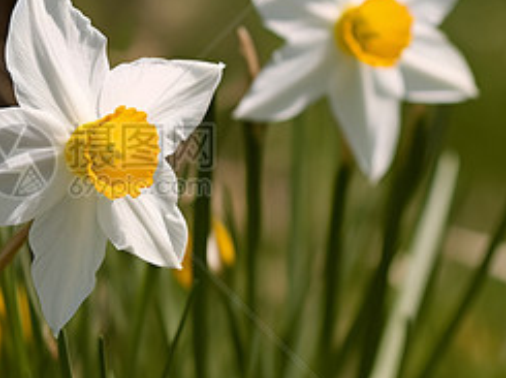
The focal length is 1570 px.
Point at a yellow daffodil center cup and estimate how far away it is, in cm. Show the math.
Position in the image: (114, 153)
Edges: (65, 160), (157, 147)
Size in the image = √((157 − 65)² + (160 − 147)²) = 93 px
Actual size ≈ 1.9 cm
Distance from the camera = focal length × actual size ÷ size in the image = 1570 × 1.9 ÷ 93 = 32.1 cm
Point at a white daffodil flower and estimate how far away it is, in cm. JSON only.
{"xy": [77, 147], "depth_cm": 32.0}
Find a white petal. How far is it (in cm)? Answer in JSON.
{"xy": [54, 52], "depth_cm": 32.1}
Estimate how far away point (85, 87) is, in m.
0.326
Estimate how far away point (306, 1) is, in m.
0.380
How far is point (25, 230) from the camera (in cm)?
32.4
